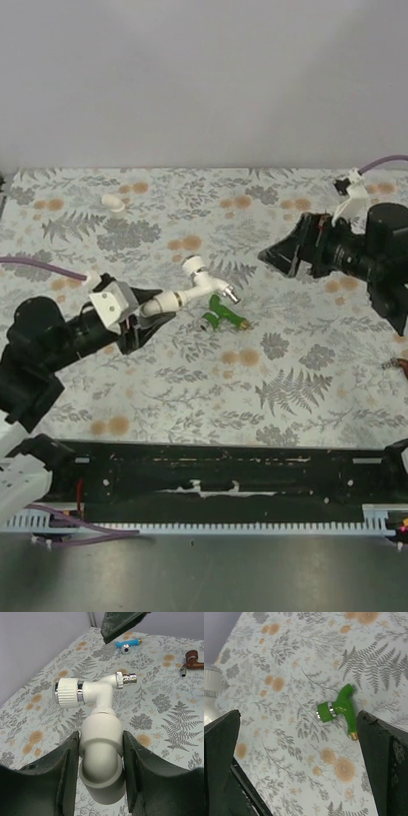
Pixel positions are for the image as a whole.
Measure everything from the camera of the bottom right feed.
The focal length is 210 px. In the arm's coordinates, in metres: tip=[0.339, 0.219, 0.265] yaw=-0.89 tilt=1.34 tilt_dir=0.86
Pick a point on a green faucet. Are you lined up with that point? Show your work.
Green faucet: pixel (339, 708)
Going straight down, the gripper lands at: (385, 748)
Offset right in the picture ≈ -0.064 m
Offset up in the picture ≈ 0.075 m
Picture right, in the arm's axes = (cos(yaw), sin(yaw)) = (cos(-0.89), sin(-0.89)) = (0.629, -0.777)
Picture up, in the arm's axes = (-sin(yaw), cos(yaw)) = (0.777, 0.629)
Move = offset right * picture right + offset up * picture up = -0.064 * (0.629, -0.777) + 0.075 * (0.777, 0.629) = (0.018, 0.097) m
Target = tip + move = (0.339, 0.219) + (0.018, 0.097) = (0.357, 0.316) m
Length of the move = sqrt(0.018^2 + 0.097^2) = 0.099 m
Lined up (within 0.02 m)? 0.099 >= 0.02, so no
